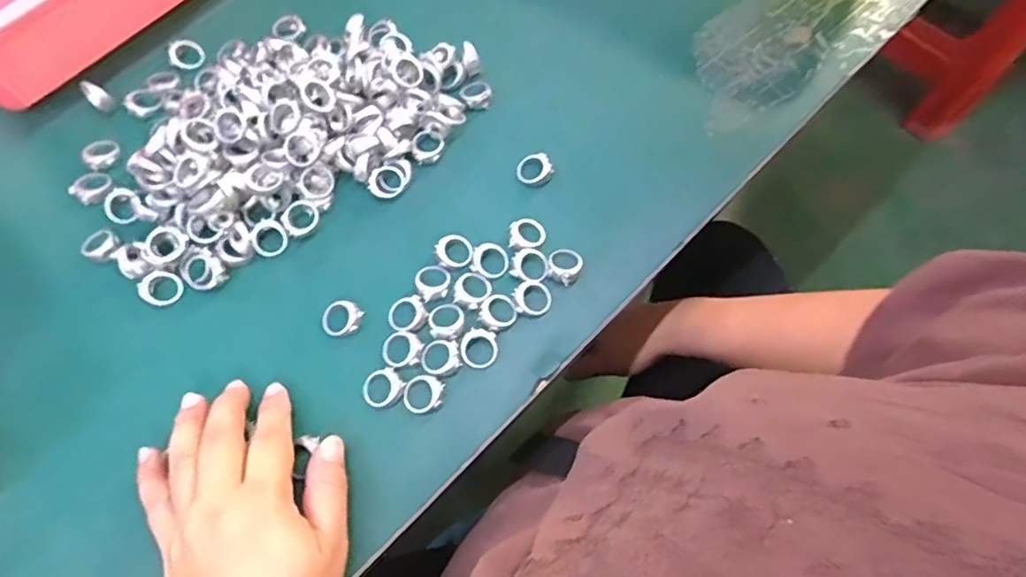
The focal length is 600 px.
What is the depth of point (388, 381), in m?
0.342
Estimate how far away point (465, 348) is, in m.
0.352
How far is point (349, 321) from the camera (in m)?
0.356
